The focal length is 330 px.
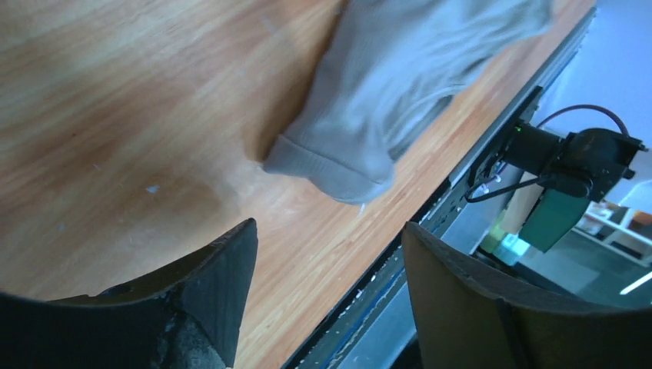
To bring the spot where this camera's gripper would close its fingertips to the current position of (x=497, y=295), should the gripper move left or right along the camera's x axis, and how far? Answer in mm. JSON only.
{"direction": "right", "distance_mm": 37}

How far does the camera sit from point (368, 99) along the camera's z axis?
150 millimetres

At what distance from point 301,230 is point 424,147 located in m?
0.144

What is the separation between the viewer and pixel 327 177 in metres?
0.149

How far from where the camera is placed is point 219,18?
0.351 ft

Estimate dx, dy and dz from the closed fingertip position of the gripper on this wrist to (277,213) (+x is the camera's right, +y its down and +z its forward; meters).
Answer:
(-0.028, -0.004, 0.032)

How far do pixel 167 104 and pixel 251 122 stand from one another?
3.6cm

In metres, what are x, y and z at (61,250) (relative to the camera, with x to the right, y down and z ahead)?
(-0.087, 0.020, 0.106)

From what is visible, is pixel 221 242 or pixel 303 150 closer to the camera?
pixel 221 242

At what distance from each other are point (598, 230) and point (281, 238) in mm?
4034

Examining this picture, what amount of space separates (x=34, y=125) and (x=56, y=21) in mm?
27

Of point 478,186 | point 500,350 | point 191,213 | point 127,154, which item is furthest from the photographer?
point 478,186

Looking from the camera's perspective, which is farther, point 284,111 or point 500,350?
point 284,111

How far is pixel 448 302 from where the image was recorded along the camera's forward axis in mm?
90

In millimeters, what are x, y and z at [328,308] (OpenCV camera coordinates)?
(-3, 114, 313)

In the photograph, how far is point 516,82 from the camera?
412 millimetres

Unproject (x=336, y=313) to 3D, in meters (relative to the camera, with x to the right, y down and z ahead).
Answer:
(0.005, 0.135, 0.356)

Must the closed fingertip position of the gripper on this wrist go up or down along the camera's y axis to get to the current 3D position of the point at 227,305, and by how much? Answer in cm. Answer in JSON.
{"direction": "down", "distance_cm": 2.0}

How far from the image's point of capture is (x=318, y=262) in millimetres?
248

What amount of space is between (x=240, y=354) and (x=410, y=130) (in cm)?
19.8

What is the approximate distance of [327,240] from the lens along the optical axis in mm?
241

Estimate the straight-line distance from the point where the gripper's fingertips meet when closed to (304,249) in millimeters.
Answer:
79

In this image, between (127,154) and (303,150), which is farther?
(303,150)

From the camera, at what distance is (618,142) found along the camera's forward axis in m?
0.410

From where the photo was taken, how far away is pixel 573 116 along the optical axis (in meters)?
0.703

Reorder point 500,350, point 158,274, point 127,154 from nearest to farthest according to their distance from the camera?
point 500,350
point 158,274
point 127,154

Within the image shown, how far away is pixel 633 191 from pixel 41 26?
0.530 meters
